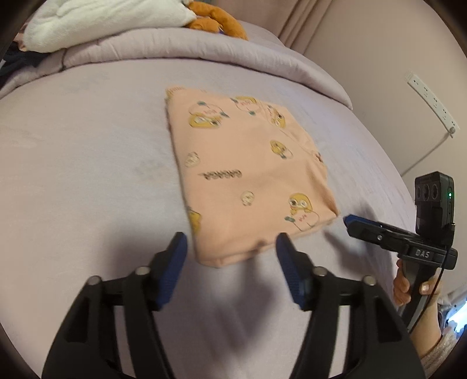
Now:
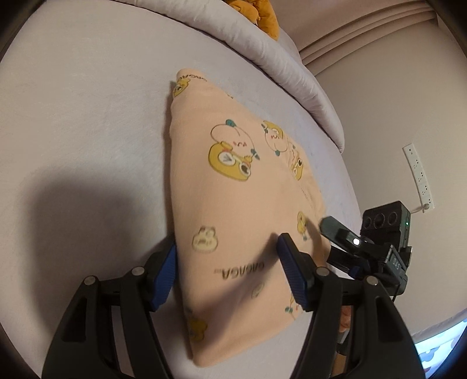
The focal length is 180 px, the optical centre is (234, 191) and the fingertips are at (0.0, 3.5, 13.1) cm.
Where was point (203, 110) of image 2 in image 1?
[183, 103]
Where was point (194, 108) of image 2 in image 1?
[177, 104]
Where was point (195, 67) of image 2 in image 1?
[177, 84]
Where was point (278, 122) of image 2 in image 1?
[253, 95]
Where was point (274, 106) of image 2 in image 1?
[253, 87]
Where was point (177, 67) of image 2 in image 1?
[164, 89]
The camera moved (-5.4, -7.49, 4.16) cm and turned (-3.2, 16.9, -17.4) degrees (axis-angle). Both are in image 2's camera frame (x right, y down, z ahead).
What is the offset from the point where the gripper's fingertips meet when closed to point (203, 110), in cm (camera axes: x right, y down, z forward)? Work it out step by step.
Match in image 1: (183, 103)
Lens distortion: too large to triangulate
Depth by eye ~ 11.6 cm
Right of the camera ~ -2.1 cm
Down from the camera ~ -5.7 cm
Offset = (right, down, depth) - fingertips = (-2.1, -5.7, 11.6) - (0.0, 3.5, 13.1) = (-2.1, -9.2, -1.5) cm
Would closing now pinch that exact spot? no
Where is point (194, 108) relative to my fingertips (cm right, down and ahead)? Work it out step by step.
Match in image 1: (177, 104)
Lens distortion: too large to triangulate
Depth by eye ~ 11.2 cm
Right of the camera ~ -2.7 cm
Down from the camera ~ -5.7 cm
Offset = (right, down, depth) - fingertips = (-2.7, -5.7, 11.2) - (0.0, 3.5, 13.1) = (-2.7, -9.2, -1.9) cm
Would closing now pinch that exact spot? no
